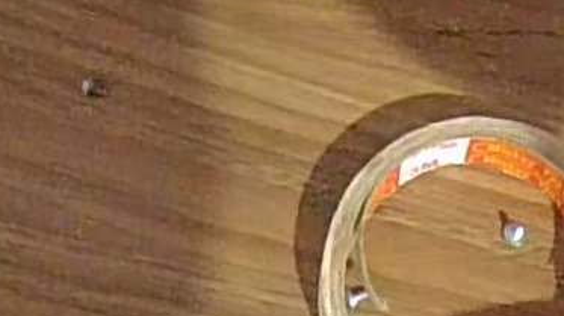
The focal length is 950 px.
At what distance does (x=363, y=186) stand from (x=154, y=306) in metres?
0.069

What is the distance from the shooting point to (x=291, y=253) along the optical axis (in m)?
0.278

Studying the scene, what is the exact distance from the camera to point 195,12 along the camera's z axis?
0.306 meters

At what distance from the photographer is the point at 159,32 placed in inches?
11.96

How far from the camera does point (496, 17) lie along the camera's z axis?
0.995 ft

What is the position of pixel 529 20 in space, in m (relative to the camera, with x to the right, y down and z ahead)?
(0.081, -0.045, 0.303)

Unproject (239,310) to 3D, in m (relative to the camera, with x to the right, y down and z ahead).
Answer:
(-0.012, 0.044, 0.272)

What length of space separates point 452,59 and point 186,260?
10.5cm

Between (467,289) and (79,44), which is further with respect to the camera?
(79,44)

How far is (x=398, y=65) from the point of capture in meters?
0.300

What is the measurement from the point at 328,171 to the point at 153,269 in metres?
0.060

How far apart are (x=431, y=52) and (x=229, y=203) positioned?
0.266 feet

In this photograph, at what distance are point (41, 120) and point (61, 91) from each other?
0.035 ft

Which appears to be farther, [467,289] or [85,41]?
[85,41]

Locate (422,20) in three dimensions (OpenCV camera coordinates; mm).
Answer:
(46, -45, 305)

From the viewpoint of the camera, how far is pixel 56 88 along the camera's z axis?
0.978 feet

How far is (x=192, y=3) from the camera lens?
1.011 ft

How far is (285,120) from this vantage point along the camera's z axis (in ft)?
0.959

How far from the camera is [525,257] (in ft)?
0.894

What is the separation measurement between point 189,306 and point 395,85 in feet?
0.307
